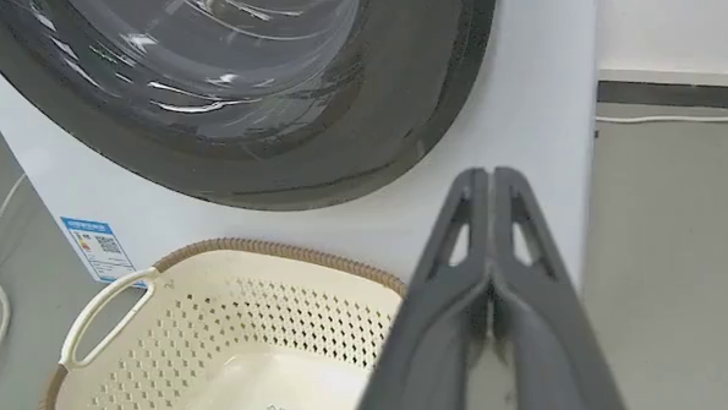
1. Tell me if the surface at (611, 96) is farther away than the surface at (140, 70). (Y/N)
Y
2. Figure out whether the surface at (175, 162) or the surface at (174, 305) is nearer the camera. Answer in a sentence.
It looks like the surface at (175, 162) is nearer.
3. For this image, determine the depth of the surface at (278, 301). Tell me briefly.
Around 27.2 inches.
